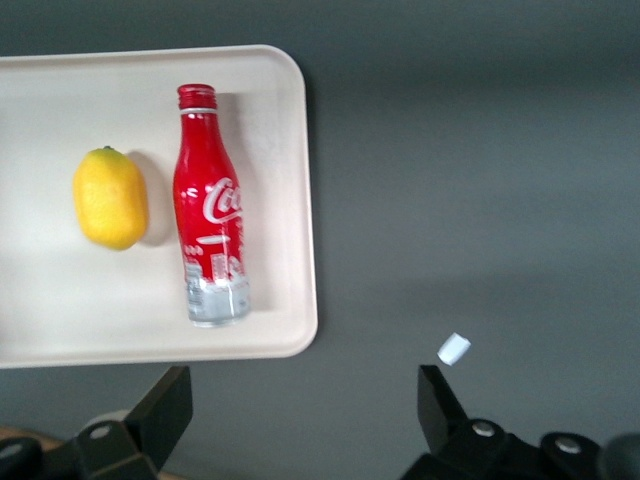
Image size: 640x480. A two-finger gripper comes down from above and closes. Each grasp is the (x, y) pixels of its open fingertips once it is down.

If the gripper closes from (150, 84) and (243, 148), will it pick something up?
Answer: No

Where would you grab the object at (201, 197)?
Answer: [[169, 209], [256, 205]]

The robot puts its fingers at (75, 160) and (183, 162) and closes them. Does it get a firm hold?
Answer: No

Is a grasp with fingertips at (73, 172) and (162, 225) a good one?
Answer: Yes

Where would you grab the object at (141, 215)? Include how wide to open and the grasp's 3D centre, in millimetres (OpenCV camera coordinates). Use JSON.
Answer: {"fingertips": [[63, 197], [169, 200]], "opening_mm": 89, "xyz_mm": [-174, -34, 319]}

